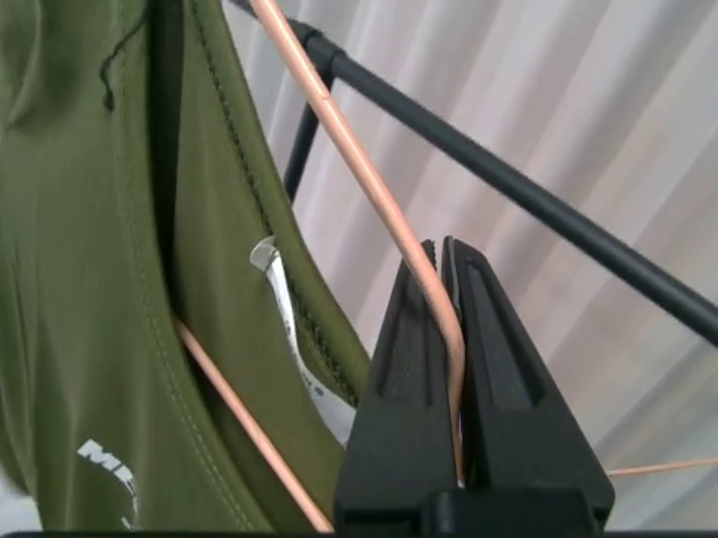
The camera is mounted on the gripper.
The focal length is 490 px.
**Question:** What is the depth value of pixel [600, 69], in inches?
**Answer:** The depth of pixel [600, 69] is 34.8 inches.

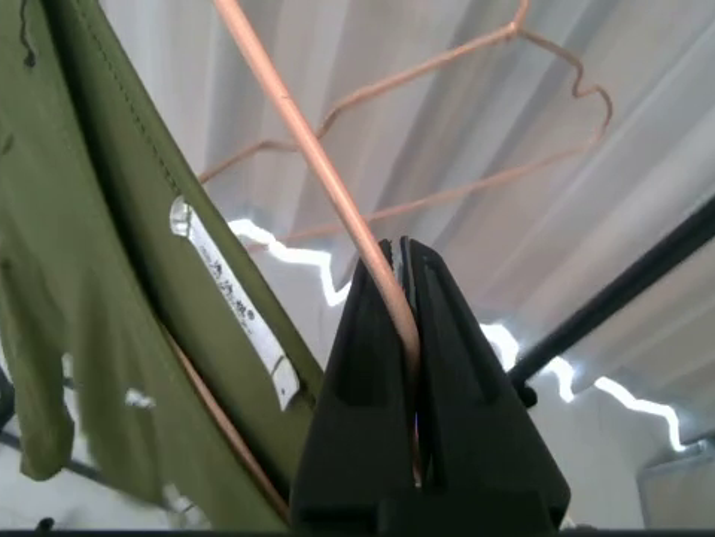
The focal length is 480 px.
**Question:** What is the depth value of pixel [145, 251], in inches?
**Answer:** The depth of pixel [145, 251] is 7.1 inches.

